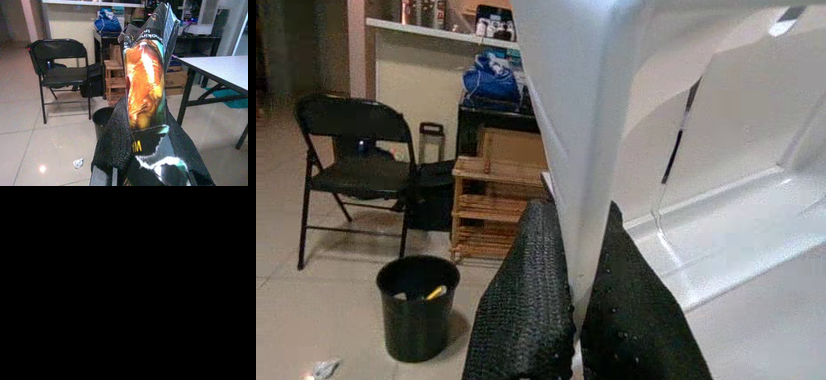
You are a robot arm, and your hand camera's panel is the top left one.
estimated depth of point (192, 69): 75.2 centimetres
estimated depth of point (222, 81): 57.7 centimetres
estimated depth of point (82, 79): 128.9 centimetres
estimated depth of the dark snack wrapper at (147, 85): 6.1 centimetres
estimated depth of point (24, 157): 99.2 centimetres
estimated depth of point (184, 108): 83.6 centimetres
